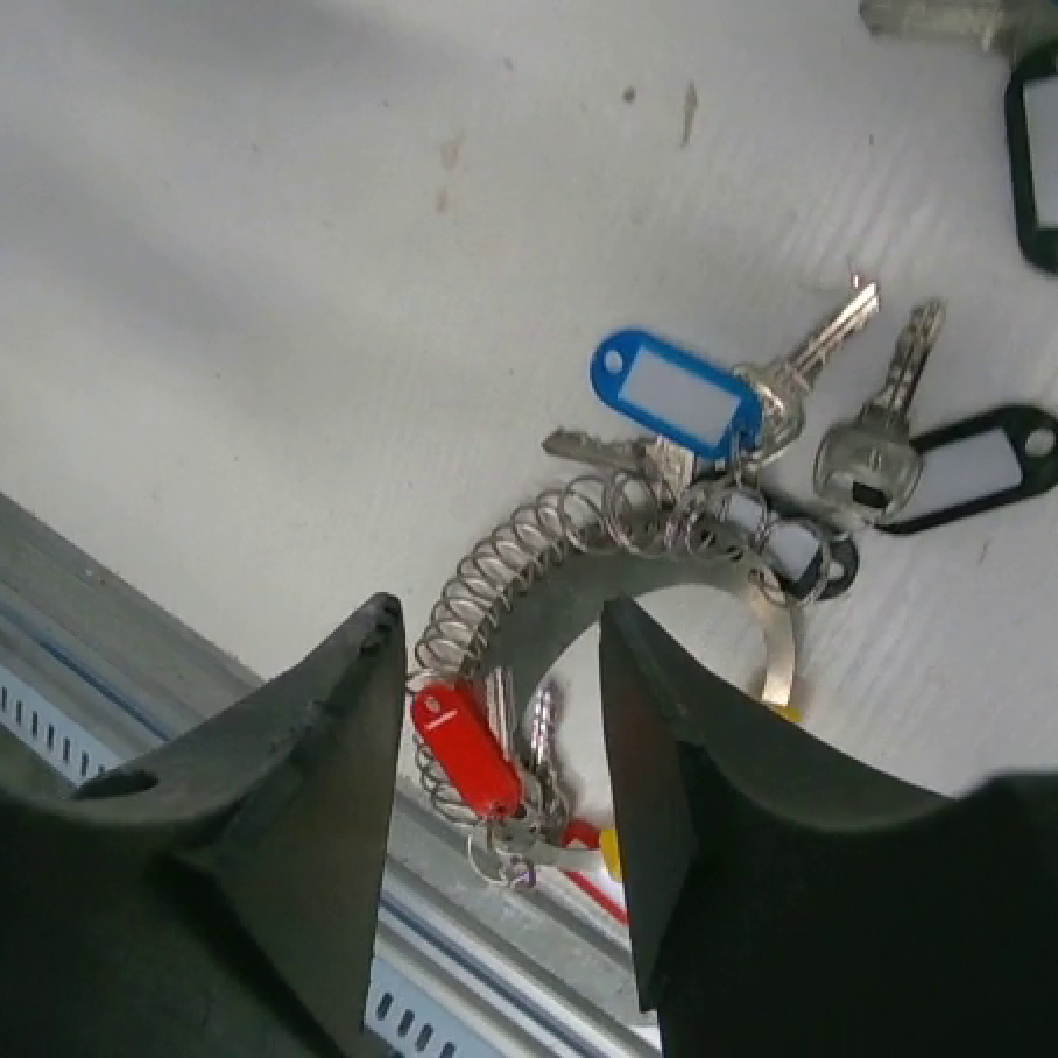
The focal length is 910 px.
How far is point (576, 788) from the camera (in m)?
0.29
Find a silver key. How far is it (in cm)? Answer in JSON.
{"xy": [868, 469], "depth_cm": 22.3}
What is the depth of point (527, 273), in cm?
25.2
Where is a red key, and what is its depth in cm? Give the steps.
Position in the image: (453, 730)
Opposite edges: (428, 685), (505, 813)
Size in the image = sqrt((505 - 428)^2 + (813 - 685)^2) = 149 px
Actual size: about 4.8 cm
Distance from the camera = focal length * actual size / size in the image = 910 * 4.8 / 149 = 29.3 cm
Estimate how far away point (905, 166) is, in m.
0.20
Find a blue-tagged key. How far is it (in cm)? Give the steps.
Position in the image: (651, 381)
Opposite edges: (595, 353), (757, 434)
Size in the image = sqrt((757 - 595)^2 + (434 - 353)^2) = 181 px
Actual size: about 4.9 cm
Distance from the camera = focal length * actual size / size in the image = 910 * 4.9 / 181 = 24.6 cm
